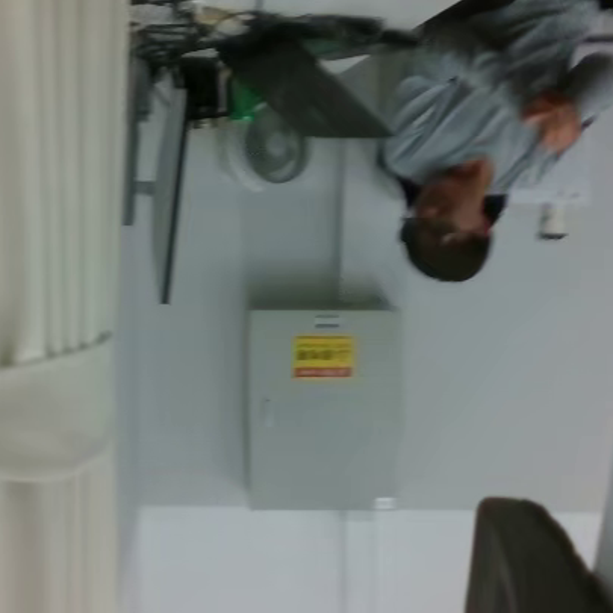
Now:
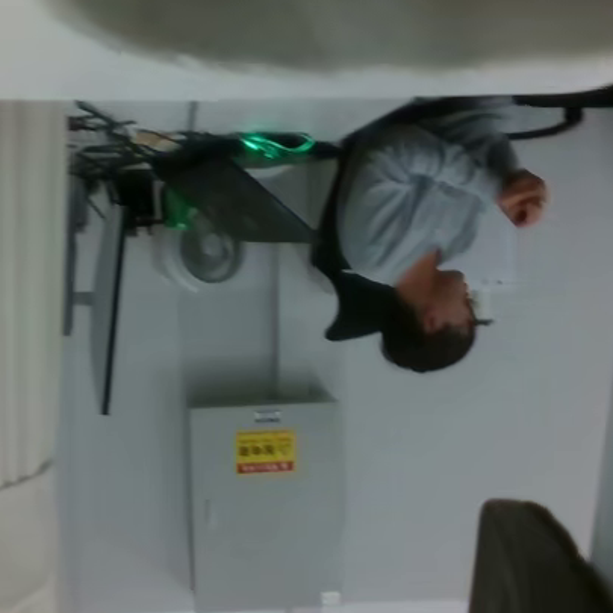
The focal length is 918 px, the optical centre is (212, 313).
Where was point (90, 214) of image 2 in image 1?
[153, 102]
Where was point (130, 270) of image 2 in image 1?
[194, 168]
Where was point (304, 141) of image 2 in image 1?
[380, 28]
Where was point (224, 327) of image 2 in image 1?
[287, 230]
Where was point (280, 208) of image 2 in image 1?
[351, 97]
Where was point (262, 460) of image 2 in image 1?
[320, 365]
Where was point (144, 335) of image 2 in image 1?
[206, 235]
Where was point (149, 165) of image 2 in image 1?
[215, 52]
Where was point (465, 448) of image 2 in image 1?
[529, 359]
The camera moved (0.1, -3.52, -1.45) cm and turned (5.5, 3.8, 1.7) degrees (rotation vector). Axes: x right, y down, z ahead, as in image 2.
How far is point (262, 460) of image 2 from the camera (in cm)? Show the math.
In image 1: (320, 365)
Lens distortion: small
With the camera's turn undone = (320, 365) rotated by (-5.5, -3.8, -1.7) degrees = (262, 451)
Shift in y = 451 - 460 = -9 px, too small to triangulate
Estimated depth ~ 309.4 cm
